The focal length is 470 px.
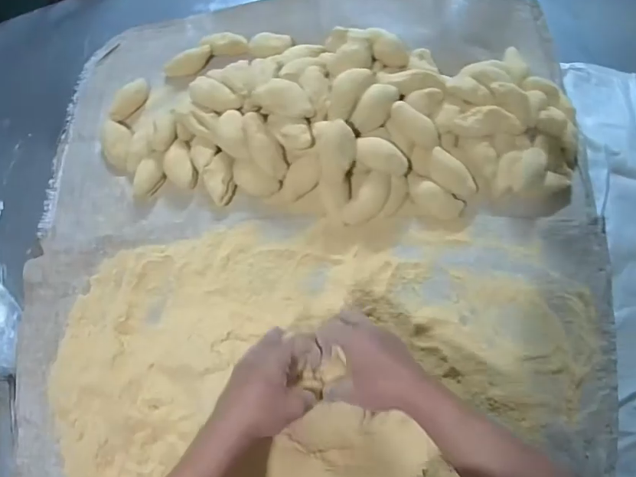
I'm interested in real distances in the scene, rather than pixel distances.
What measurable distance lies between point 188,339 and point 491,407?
0.43 meters

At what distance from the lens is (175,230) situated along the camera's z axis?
685mm

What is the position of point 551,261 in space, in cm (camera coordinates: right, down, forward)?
(35.5, 2.7, 65.1)

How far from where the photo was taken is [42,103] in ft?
2.58

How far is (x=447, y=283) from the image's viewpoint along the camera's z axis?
0.65 metres

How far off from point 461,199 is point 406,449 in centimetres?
36.0

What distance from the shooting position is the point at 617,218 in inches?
25.95

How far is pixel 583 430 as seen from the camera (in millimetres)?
556

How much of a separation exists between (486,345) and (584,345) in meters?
0.16

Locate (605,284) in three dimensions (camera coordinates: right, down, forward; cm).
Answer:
(44.6, 5.8, 62.4)

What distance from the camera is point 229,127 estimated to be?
670mm

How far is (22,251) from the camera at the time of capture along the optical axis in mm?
682

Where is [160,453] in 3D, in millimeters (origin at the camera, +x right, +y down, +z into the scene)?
(-213, 293, 571)

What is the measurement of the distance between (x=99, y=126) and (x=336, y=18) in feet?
1.49

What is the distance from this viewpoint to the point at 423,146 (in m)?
0.67

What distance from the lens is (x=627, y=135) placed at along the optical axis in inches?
28.17
